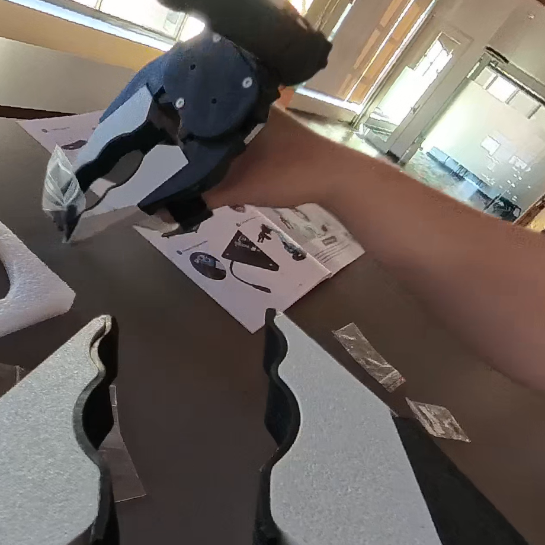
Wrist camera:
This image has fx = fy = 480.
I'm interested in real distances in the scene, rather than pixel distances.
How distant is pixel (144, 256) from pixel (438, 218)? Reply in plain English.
Close to 210 mm.
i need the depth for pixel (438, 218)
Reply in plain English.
Around 354 mm.
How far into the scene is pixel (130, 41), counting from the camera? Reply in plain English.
4636 mm or so.
